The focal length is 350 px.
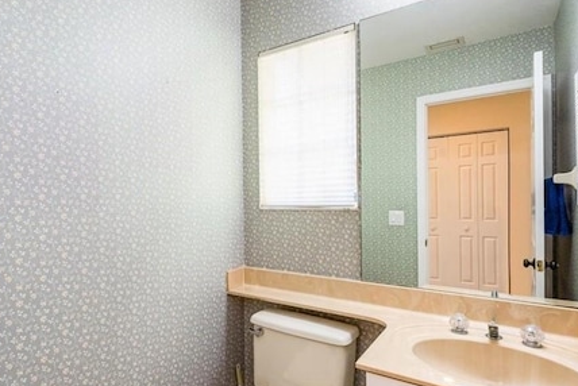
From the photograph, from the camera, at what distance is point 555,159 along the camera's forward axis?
132cm

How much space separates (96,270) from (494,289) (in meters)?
1.50

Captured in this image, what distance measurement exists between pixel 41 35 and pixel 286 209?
124 cm

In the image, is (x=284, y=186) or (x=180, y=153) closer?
(x=180, y=153)

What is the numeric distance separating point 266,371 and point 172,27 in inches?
64.8

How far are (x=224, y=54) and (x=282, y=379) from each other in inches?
64.9

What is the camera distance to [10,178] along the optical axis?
0.97 m

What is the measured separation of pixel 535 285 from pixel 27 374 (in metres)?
1.76

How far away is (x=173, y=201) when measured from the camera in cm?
150

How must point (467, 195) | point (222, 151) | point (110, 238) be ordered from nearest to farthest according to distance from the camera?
1. point (110, 238)
2. point (467, 195)
3. point (222, 151)

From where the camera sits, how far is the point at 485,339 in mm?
1263

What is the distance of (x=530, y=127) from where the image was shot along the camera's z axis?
4.46ft

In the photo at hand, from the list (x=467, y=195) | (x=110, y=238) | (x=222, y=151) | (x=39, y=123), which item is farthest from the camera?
(x=222, y=151)

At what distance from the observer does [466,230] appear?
4.84ft

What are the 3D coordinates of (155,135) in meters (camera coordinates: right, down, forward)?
(-0.57, -0.24, 1.43)

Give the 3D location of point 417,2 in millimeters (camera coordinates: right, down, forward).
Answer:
(525, -794, 1524)

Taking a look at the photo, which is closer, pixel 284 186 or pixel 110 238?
pixel 110 238

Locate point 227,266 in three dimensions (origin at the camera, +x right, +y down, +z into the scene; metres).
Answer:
(-0.34, 0.40, 1.81)

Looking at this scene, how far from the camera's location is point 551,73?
1336mm

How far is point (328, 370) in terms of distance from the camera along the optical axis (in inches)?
58.0

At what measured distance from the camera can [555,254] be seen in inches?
51.8

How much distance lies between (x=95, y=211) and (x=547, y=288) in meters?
1.66

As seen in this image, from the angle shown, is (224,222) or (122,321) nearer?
(122,321)
